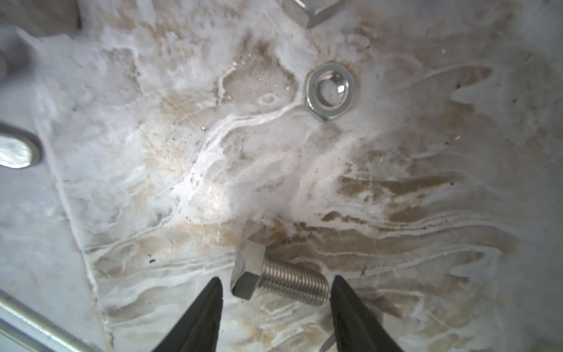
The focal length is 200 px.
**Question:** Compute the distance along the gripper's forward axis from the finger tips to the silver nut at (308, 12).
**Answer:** 3.7 cm

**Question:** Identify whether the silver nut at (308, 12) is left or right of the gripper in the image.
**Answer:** right

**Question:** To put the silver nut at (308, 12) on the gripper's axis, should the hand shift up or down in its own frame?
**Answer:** up

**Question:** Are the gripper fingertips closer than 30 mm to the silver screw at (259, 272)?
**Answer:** yes

